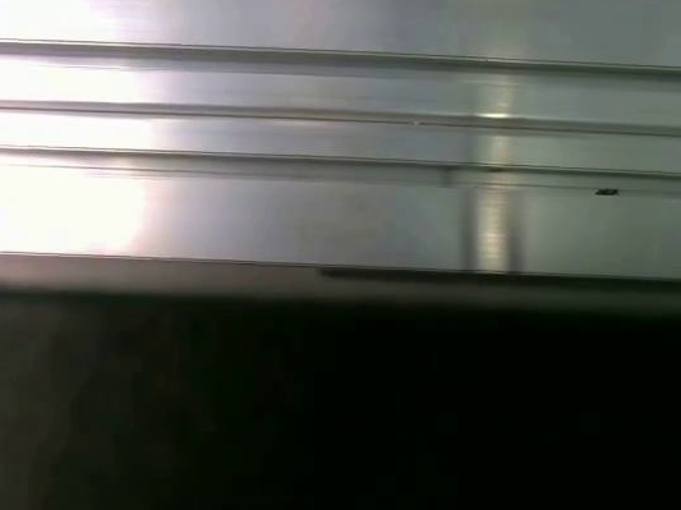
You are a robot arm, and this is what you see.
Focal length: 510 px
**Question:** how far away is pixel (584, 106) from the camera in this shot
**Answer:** 201 mm

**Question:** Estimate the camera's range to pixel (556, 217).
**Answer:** 199 mm

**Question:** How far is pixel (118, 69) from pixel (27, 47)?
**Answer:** 36 mm

